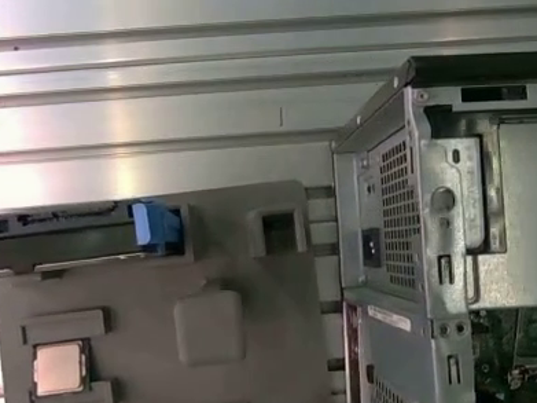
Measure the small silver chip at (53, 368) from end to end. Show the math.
Physical size ≈ 3.4 cm
Endpoints: (34, 371), (86, 365)
Apparent size = sqrt((86 - 34)^2 + (371 - 365)^2) = 52 px
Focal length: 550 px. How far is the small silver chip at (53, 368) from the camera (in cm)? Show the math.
Distance = focal length * physical size / apparent size = 550 * 3.4 / 52 = 36.0 cm
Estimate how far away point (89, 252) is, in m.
0.22
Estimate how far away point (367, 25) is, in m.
0.39
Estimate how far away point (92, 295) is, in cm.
36.6
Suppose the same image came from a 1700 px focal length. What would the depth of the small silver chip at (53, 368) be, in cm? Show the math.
Distance = focal length * physical size / apparent size = 1700 * 3.4 / 52 = 111.2 cm
